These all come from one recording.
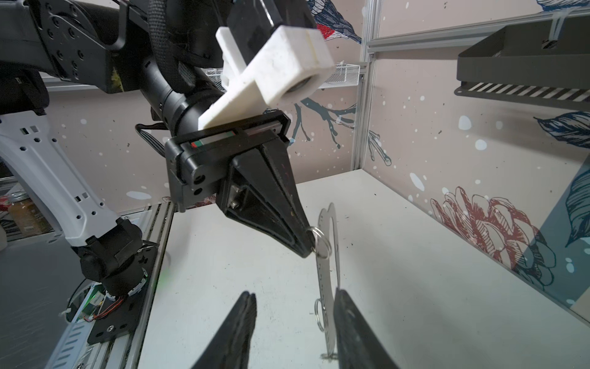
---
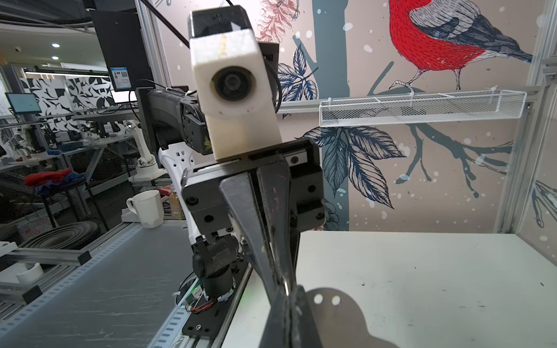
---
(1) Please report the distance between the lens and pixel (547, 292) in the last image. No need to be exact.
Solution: It's roughly 0.42 m from the lens.
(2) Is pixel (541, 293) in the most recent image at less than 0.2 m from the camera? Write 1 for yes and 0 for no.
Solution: 0
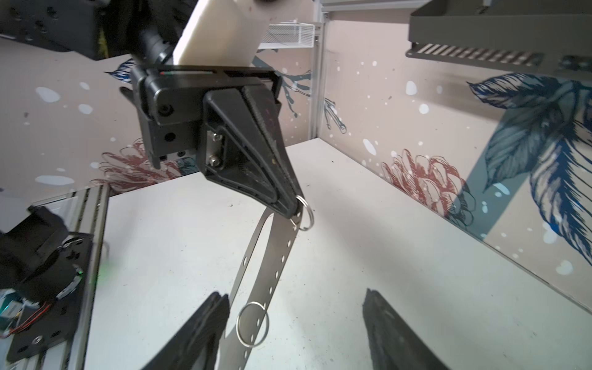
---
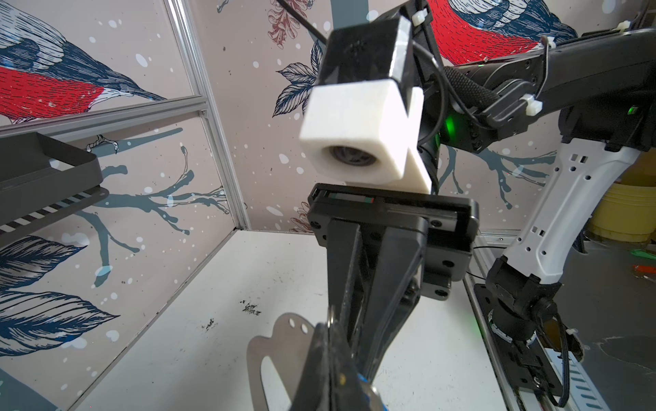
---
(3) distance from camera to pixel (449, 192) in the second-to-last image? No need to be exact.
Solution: I'd estimate 0.53 m.
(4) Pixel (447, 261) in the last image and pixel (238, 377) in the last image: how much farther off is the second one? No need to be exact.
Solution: Close to 0.28 m.
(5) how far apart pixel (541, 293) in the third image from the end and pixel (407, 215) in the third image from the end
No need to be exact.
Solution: Close to 0.32 m.
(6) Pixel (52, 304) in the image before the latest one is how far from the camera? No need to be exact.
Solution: Approximately 0.33 m.
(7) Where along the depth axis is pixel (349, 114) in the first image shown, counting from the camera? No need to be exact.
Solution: Somewhere near 0.81 m.
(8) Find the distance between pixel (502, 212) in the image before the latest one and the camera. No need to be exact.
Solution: 0.45 m or so.
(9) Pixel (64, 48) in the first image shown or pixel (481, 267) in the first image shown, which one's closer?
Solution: It looks like pixel (64, 48) in the first image shown is nearer.
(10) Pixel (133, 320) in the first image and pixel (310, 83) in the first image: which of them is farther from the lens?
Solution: Probably pixel (133, 320) in the first image.
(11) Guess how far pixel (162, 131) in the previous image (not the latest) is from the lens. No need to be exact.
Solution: Roughly 0.13 m from the viewpoint.
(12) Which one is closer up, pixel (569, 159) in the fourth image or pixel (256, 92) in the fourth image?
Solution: It looks like pixel (569, 159) in the fourth image is nearer.
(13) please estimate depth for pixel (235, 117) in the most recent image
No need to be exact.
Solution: I'd estimate 0.72 m.
